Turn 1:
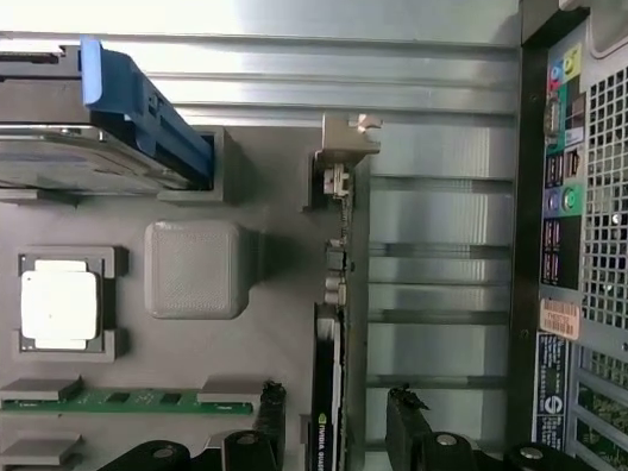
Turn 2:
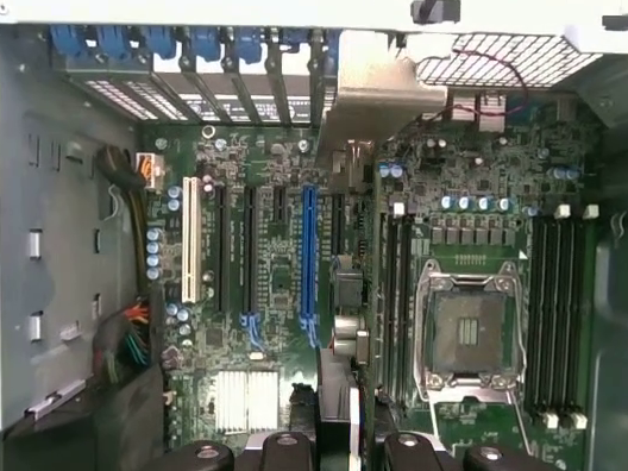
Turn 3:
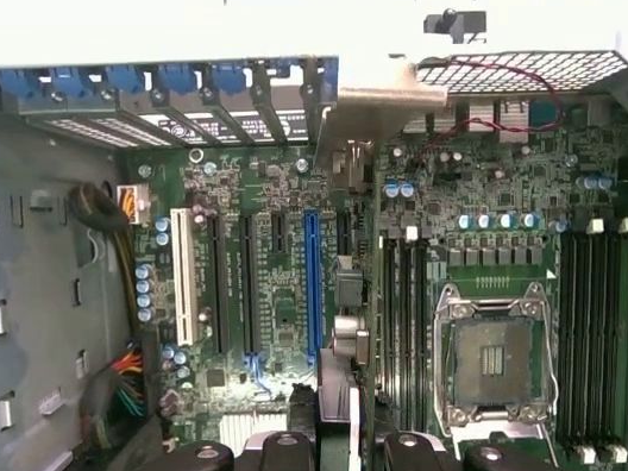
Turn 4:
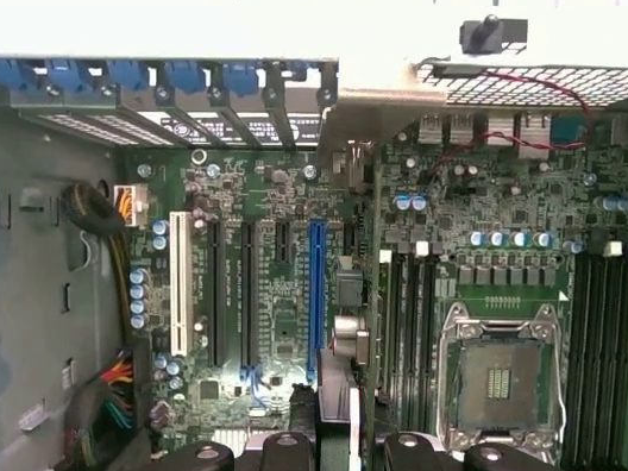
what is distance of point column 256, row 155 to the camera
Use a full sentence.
Point column 256, row 155 has a depth from the camera of 28.6 cm.
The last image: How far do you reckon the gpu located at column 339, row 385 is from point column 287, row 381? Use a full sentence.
Measured point to point, the gpu located at column 339, row 385 and point column 287, row 381 are 16.2 cm apart.
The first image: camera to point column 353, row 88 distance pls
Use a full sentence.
Point column 353, row 88 has a depth from the camera of 28.4 cm.
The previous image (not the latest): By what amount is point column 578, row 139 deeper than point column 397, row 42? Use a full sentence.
The additional distance from the camera to point column 578, row 139, beyond point column 397, row 42, is 14.9 cm.
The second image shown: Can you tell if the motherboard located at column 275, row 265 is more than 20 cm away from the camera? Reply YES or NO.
YES
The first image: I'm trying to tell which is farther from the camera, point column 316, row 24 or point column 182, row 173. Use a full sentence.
Depth comparison of point column 316, row 24 and point column 182, row 173: the farther is point column 316, row 24.
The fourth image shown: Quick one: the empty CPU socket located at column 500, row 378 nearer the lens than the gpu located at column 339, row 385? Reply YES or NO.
NO
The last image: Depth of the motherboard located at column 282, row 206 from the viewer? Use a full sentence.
The estimated depth of the motherboard located at column 282, row 206 from the camera is 28.6 cm.
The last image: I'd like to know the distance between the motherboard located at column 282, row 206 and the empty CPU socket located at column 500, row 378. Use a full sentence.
The motherboard located at column 282, row 206 and the empty CPU socket located at column 500, row 378 sit about 17.4 cm from each other.
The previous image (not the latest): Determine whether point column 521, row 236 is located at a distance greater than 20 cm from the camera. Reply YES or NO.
YES
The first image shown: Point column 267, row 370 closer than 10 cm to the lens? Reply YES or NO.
NO
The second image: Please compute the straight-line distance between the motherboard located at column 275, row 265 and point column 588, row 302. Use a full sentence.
The segment joining the motherboard located at column 275, row 265 and point column 588, row 302 has a length of 22.7 cm.
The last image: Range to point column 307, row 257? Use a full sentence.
The depth of point column 307, row 257 is 28.7 cm.
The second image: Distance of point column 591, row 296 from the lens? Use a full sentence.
In camera coordinates, point column 591, row 296 has a depth of 33.3 cm.
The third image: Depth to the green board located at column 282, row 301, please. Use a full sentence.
The camera depth at the green board located at column 282, row 301 is 30.2 cm.
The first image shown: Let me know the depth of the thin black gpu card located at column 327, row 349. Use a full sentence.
The range from the camera to the thin black gpu card located at column 327, row 349 is 19.9 cm.
